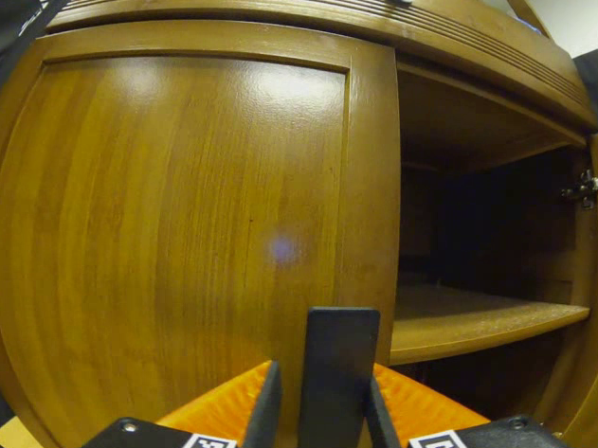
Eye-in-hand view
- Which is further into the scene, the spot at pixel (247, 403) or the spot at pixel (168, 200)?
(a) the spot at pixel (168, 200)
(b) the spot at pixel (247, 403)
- a
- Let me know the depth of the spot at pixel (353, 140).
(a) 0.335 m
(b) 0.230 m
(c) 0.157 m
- c
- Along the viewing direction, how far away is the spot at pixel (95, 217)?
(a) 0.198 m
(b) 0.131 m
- b
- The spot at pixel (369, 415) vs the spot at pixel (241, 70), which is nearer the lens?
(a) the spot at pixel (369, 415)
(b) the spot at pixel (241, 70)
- a
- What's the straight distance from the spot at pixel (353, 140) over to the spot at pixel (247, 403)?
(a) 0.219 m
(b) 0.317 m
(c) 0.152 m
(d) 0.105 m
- c
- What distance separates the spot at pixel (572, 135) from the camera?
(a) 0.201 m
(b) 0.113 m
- a
